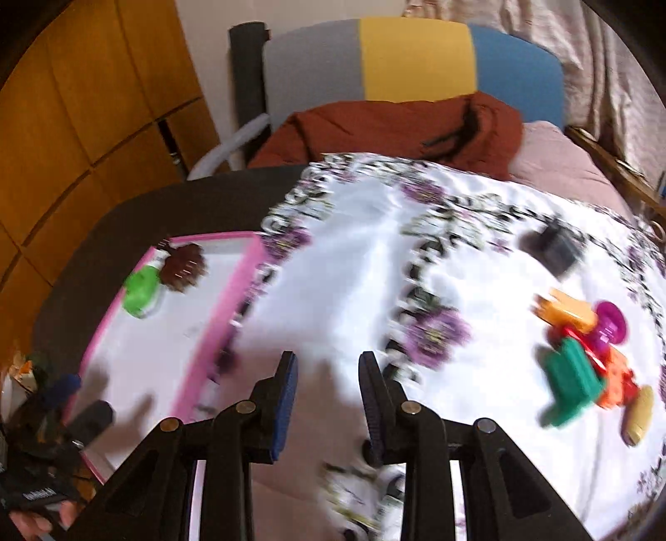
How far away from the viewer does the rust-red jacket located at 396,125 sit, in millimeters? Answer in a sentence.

The z-distance from the camera to the rust-red jacket located at 396,125 is 547 mm.

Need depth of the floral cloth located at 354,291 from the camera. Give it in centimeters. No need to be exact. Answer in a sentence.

The estimated depth of the floral cloth located at 354,291 from the camera is 23 cm.

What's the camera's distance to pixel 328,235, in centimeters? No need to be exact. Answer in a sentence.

Pixel 328,235 has a depth from the camera of 28 cm.

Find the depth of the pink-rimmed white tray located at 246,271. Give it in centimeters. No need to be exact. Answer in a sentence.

The distance between the lens and the pink-rimmed white tray located at 246,271 is 24 cm.

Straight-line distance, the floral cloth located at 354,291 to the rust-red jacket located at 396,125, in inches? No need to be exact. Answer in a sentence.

From the floral cloth located at 354,291 to the rust-red jacket located at 396,125 it is 22 in.

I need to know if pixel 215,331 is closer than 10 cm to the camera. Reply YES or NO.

NO

